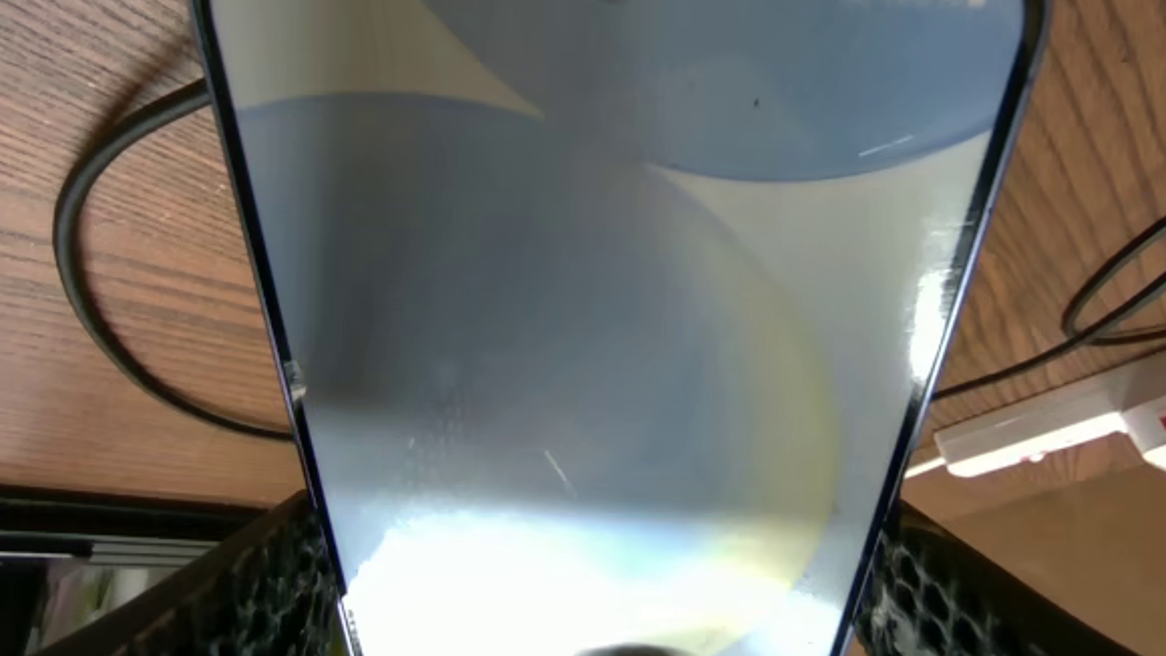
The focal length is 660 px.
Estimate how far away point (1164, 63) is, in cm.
17.2
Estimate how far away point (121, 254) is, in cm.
17.2
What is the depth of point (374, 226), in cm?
6.9
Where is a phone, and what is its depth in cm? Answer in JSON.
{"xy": [616, 153], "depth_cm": 6.5}
